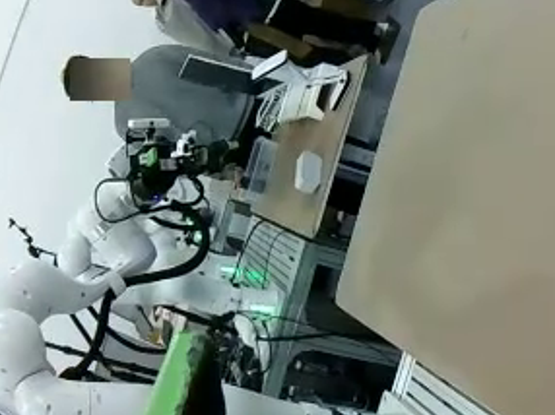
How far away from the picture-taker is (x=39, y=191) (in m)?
4.223

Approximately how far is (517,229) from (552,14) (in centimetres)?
28.6

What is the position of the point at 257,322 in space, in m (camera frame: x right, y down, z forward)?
(-0.069, 0.363, 2.193)

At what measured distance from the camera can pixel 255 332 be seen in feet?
7.115

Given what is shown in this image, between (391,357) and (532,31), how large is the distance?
1766 millimetres

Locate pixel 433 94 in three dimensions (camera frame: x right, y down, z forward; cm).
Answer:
(25.7, -18.8, 112.8)

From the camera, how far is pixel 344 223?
228.2 cm

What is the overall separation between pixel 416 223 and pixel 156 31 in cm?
357.2

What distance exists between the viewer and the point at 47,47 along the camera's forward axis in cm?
413.6

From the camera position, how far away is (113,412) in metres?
1.029

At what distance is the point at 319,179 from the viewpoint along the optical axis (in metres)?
2.190

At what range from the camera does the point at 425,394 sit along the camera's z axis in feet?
3.809

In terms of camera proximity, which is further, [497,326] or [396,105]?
[396,105]

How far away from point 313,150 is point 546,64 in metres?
1.541

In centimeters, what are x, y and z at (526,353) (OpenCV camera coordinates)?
(25.6, 15.7, 68.9)

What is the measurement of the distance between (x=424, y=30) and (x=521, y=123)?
1.589 ft

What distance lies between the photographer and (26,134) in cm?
416.1

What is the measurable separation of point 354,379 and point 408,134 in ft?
5.071

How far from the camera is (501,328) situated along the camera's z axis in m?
0.748
